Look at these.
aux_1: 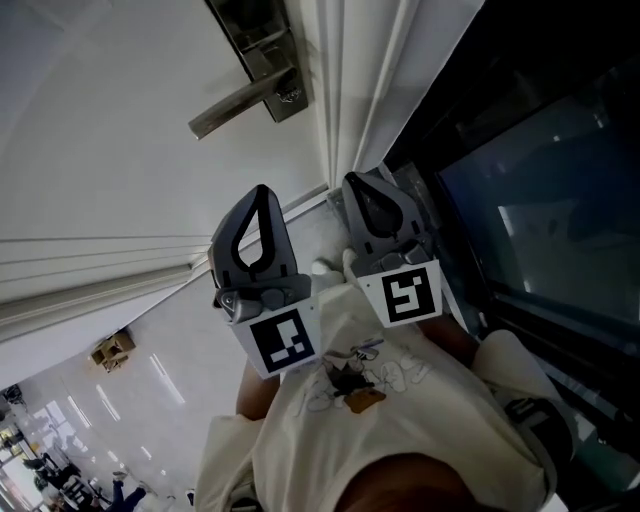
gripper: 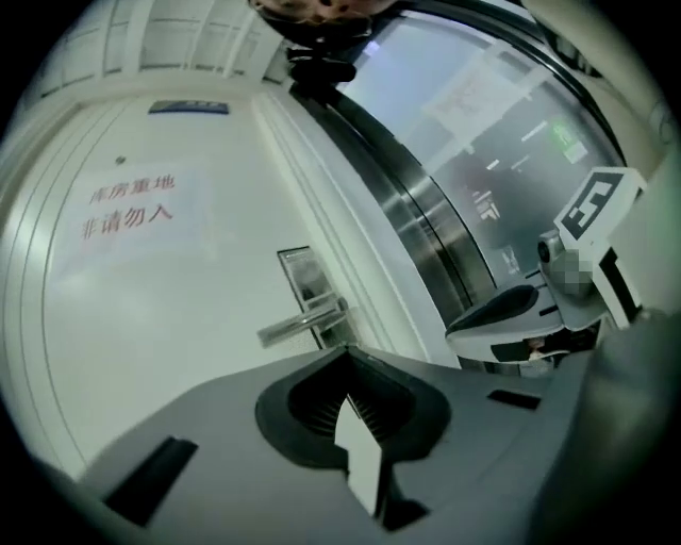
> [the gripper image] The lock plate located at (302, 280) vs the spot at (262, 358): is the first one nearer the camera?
nope
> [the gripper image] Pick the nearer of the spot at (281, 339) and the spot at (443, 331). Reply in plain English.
Of the spot at (281, 339) and the spot at (443, 331), the one in front from the camera's view is the spot at (281, 339).
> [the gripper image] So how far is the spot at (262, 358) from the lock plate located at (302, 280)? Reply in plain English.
The distance separating the spot at (262, 358) and the lock plate located at (302, 280) is roughly 5.5 inches.
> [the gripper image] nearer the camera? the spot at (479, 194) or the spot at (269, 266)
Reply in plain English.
Looking at the spot at (479, 194) and the spot at (269, 266), what sits nearer the lens is the spot at (269, 266).
